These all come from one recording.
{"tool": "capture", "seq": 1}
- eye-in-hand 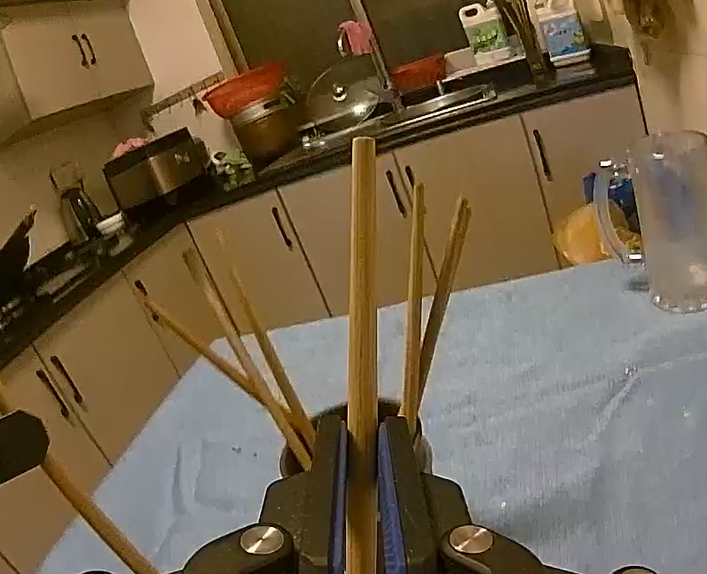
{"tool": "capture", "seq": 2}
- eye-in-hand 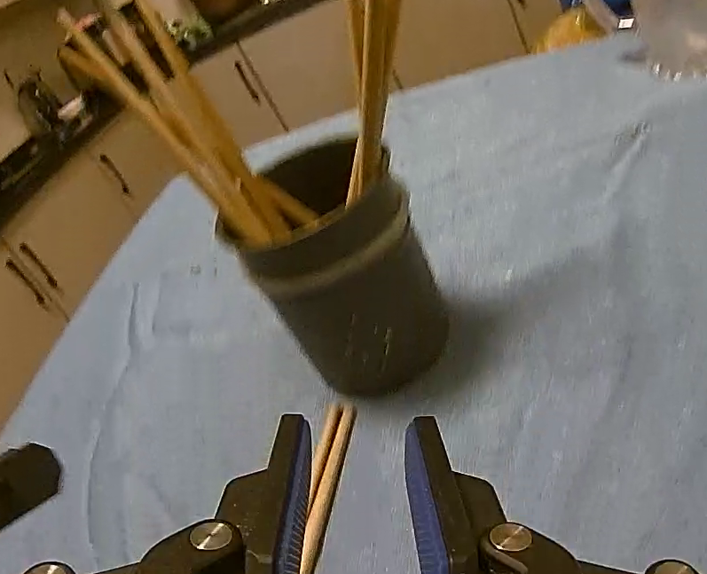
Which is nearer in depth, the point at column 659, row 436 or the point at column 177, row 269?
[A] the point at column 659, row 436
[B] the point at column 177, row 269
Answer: [A]
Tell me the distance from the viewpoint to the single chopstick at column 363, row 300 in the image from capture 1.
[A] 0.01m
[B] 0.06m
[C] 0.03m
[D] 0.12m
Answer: [D]
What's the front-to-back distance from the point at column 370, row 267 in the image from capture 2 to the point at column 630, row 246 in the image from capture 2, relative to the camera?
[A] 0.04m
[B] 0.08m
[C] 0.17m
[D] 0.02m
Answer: [A]
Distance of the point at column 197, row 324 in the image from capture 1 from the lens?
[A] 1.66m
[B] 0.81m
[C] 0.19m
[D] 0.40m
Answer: [A]
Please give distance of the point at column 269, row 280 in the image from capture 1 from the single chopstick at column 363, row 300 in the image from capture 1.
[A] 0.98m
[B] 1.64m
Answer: [B]
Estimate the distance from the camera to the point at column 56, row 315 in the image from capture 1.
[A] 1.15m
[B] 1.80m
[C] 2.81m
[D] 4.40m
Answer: [A]
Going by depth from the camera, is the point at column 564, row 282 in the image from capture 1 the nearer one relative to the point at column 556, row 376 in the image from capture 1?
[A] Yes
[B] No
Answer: [B]
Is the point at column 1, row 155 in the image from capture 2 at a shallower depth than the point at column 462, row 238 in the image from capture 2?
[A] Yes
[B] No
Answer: [B]
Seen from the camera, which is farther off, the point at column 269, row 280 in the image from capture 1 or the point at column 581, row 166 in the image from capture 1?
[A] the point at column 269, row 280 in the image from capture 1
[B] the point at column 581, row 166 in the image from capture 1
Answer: [A]
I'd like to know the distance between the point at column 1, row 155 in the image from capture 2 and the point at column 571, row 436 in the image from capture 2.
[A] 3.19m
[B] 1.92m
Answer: [B]
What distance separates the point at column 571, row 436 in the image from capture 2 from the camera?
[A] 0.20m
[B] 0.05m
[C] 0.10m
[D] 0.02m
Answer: [A]
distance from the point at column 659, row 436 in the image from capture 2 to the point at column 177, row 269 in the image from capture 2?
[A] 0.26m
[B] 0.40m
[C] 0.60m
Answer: [B]
